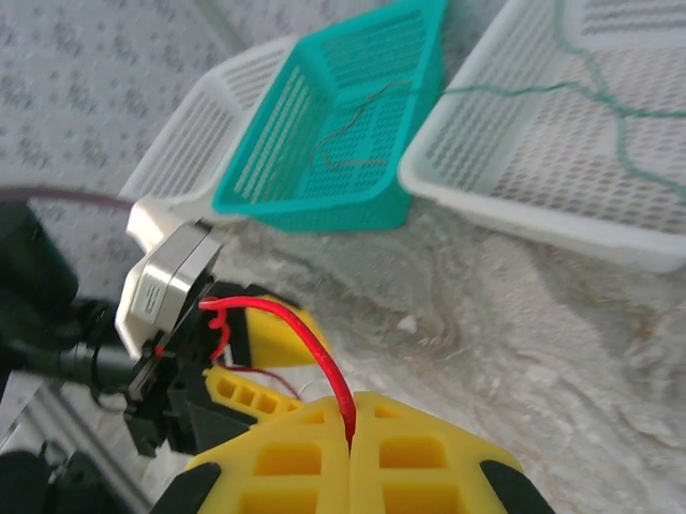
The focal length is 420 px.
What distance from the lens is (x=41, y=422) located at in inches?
25.63

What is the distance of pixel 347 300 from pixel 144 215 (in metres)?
0.303

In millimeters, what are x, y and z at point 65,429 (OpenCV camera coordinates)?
(-411, 255, 612)

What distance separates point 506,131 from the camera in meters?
0.469

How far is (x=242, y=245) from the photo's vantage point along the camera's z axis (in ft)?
2.080

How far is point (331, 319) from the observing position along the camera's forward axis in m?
0.479

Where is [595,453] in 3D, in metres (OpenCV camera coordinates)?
(0.181, 0.142, 0.300)

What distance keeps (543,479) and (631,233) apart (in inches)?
7.38

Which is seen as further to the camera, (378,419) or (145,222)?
(145,222)

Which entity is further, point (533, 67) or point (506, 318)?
point (533, 67)

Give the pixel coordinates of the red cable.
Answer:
(316, 343)

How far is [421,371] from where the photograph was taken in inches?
15.58

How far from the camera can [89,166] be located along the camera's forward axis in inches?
27.66

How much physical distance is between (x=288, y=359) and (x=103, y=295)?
0.623 meters

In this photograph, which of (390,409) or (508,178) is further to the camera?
(508,178)

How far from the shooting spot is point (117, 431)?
21.92 inches

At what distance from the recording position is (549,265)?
38.9 centimetres

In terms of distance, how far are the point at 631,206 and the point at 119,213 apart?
0.767 m
